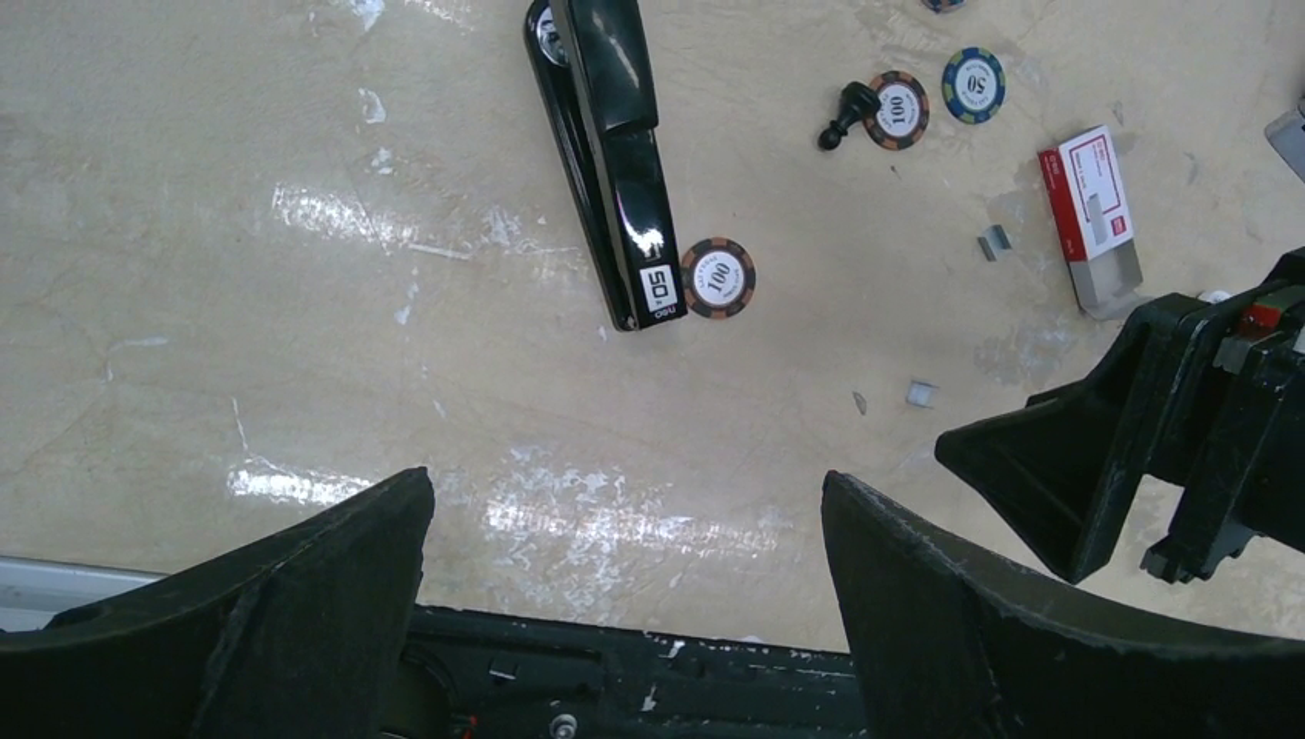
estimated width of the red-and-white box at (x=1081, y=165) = 4.3 centimeters
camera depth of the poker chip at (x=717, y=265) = 32.5 centimeters
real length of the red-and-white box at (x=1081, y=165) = 10.8 centimeters
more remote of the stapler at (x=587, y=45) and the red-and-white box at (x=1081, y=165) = the red-and-white box
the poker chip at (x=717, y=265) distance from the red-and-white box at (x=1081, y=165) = 22.1 centimeters
